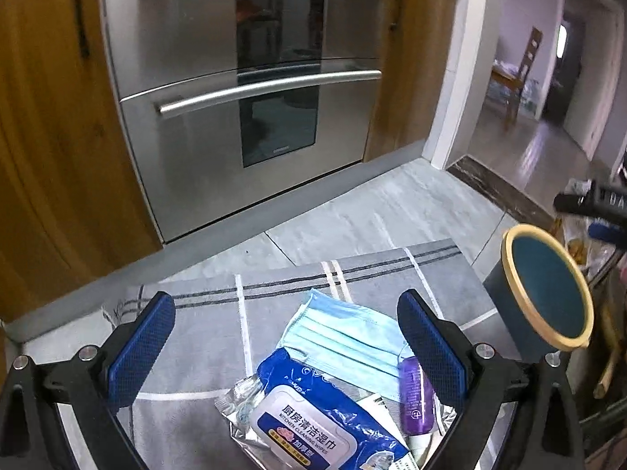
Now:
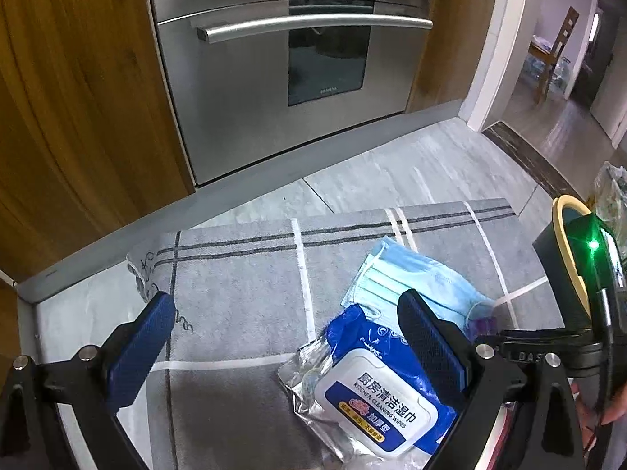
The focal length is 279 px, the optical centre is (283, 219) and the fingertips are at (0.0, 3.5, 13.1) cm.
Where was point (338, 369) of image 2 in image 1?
[266, 402]
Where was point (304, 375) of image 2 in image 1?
[238, 406]
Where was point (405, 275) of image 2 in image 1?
[335, 321]
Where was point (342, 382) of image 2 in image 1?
[270, 413]
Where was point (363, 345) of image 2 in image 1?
[287, 382]
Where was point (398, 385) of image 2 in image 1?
[316, 416]
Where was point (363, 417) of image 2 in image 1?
[289, 443]
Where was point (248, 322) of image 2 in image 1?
[196, 362]
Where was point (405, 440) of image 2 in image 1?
[329, 464]
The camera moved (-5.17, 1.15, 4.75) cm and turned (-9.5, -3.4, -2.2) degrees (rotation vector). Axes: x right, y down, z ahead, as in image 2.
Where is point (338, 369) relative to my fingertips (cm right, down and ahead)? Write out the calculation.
Same point in image 1: (266, 402)
Lens distortion: too large to triangulate
Estimated depth ~ 19.5 cm
Right of the camera ~ 4.3 cm
Down from the camera ~ 12.0 cm
From the fingertips = (right, down, depth) - fingertips = (4.3, 12.0, 19.5) - (0.0, 3.5, 13.1) = (4.3, 8.5, 6.4) cm
Would closing now pinch that exact spot? no
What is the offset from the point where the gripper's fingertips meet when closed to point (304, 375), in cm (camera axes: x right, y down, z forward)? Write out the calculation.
Same point in image 1: (238, 406)
Lens distortion: too large to triangulate
Estimated depth ~ 19.7 cm
Right of the camera ~ 1.7 cm
Down from the camera ~ 12.5 cm
From the fingertips = (right, down, depth) - fingertips = (1.7, 12.5, 19.7) - (0.0, 3.5, 13.1) = (1.7, 9.0, 6.6) cm
Would closing now pinch that exact spot? no
